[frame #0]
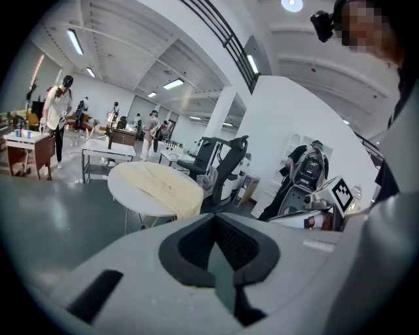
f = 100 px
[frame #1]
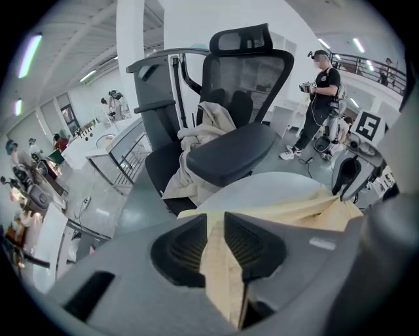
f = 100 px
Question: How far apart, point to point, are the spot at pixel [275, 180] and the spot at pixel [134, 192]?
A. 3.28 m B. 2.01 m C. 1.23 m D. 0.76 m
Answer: C

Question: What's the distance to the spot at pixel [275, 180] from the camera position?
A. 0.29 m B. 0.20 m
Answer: B

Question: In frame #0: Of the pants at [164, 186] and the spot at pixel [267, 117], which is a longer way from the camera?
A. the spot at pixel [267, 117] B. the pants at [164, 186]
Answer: A

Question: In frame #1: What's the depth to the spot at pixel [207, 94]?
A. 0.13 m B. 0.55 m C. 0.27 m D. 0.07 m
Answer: B

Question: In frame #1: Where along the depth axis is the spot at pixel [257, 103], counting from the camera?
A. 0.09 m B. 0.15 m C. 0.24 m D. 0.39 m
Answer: D

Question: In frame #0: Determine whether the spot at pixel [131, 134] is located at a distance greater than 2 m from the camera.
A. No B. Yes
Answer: B

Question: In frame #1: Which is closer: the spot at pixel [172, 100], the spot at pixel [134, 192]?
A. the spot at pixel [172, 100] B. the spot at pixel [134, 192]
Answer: A

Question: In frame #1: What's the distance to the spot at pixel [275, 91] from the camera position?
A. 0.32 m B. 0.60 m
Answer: A

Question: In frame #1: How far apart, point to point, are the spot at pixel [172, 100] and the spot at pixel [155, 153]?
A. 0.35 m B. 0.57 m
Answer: A

